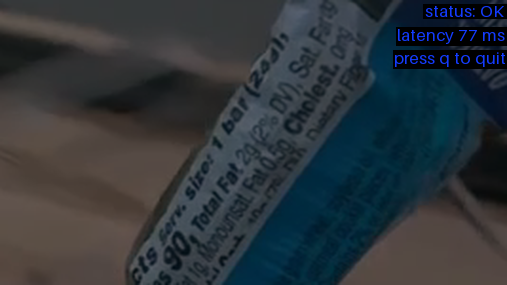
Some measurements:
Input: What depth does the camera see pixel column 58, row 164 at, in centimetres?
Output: 27.0
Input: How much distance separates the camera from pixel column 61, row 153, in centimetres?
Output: 27.3
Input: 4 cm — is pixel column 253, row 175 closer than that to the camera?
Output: Nope.
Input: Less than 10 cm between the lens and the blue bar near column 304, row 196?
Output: Yep.
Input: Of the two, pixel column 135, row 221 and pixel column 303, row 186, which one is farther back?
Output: pixel column 135, row 221
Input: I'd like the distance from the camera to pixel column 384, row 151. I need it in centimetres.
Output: 7.4
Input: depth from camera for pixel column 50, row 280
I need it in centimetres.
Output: 24.1
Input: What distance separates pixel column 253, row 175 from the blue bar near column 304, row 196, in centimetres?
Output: 0.6
